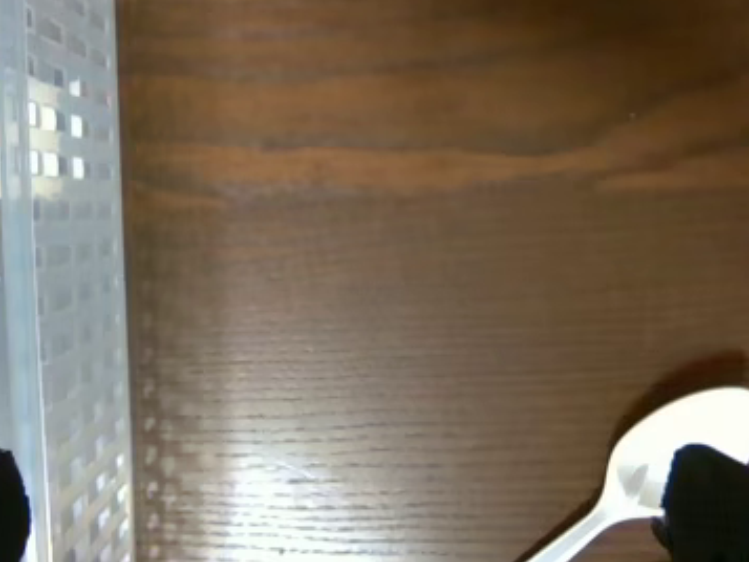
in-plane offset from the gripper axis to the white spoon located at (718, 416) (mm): right 136 and down 81
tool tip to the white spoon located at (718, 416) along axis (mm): 123
